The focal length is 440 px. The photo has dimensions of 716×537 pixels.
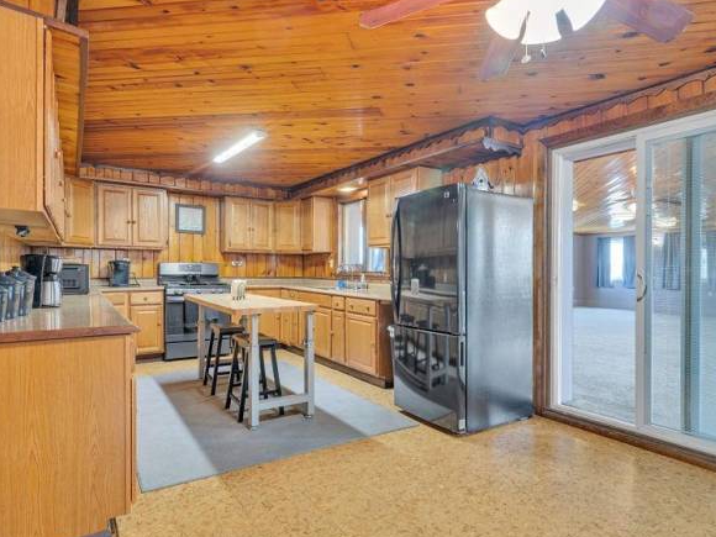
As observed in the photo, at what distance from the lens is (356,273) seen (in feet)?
18.9

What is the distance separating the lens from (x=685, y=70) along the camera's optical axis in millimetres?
2489

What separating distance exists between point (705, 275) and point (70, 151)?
4962 mm

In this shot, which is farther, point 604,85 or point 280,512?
point 604,85

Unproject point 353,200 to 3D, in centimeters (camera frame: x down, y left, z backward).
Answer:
(-92, 4, -611)

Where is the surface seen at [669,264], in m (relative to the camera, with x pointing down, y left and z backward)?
(-0.02, -1.99, -2.71)

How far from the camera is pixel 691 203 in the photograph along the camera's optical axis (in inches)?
104

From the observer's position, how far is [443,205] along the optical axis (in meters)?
3.13

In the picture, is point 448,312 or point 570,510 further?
point 448,312

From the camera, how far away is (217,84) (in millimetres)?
2945

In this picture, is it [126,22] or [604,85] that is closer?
[126,22]

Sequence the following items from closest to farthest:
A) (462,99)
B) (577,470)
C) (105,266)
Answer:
(577,470) → (462,99) → (105,266)

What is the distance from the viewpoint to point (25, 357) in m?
1.75

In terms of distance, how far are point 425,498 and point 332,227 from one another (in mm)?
4524

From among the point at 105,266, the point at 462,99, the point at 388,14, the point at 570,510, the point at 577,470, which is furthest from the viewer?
the point at 105,266

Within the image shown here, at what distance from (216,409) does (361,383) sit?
1395mm

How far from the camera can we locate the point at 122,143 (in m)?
4.38

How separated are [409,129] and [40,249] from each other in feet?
14.3

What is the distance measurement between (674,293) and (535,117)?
1614 millimetres

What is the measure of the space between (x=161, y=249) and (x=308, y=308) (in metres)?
3.44

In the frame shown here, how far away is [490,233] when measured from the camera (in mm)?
3122

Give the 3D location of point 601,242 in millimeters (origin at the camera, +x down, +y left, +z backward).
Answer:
(-712, -6804, -11948)

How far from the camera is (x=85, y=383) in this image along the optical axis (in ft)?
6.05
